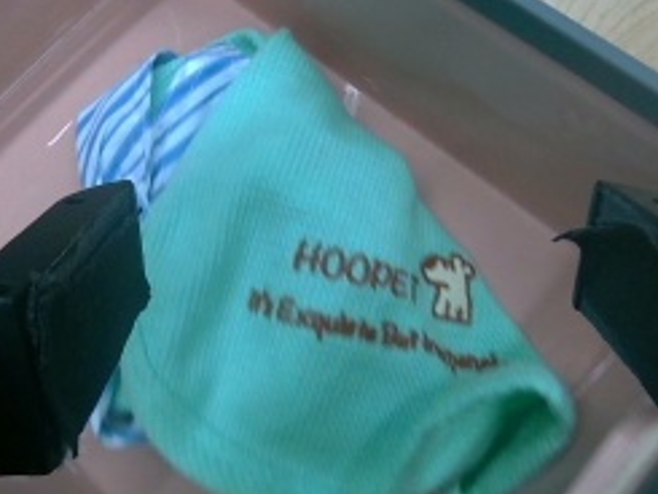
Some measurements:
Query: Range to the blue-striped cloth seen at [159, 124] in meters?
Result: 0.223
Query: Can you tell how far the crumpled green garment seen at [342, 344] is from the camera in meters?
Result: 0.196
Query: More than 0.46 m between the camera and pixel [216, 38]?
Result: No.
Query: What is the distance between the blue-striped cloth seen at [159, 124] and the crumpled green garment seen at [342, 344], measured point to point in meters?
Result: 0.110
